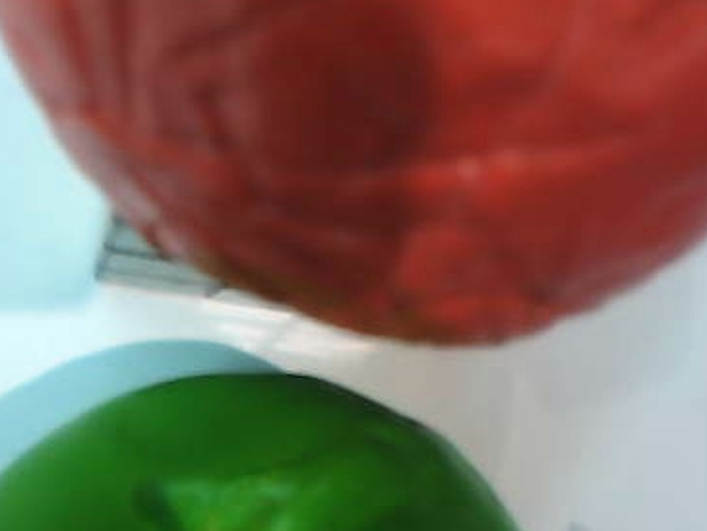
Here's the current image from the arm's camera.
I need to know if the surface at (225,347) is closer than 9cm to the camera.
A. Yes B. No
B.
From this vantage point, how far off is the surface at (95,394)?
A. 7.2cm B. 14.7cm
B.
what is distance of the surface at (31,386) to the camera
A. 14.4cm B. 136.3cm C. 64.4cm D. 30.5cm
A.
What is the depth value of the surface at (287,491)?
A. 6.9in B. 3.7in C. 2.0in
B.
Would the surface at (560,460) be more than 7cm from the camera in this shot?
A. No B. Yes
B.
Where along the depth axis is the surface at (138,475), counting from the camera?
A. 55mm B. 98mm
B.
